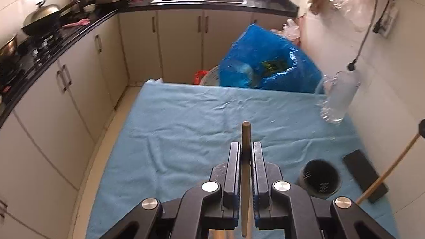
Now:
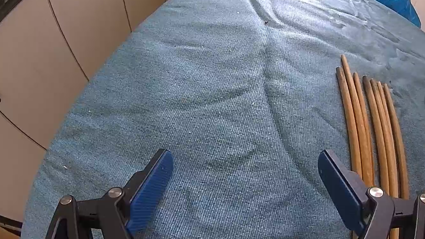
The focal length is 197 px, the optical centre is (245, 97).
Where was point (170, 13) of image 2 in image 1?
[112, 173]
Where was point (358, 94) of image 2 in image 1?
hidden
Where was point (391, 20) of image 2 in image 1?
[266, 111]
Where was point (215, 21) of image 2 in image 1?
[133, 177]
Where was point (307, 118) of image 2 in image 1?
hidden
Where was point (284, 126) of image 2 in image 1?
hidden
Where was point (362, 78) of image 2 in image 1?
hidden
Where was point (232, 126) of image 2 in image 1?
hidden
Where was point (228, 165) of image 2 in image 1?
out of view
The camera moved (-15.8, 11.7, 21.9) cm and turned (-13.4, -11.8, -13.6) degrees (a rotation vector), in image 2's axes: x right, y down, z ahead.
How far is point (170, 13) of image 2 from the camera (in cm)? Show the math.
Match in image 1: (112, 173)
Lens distortion: too large to triangulate
Depth by eye ~ 20.5 cm
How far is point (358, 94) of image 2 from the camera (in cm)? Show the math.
Match in image 1: hidden, so can't triangulate
Depth by eye ~ 17.4 cm
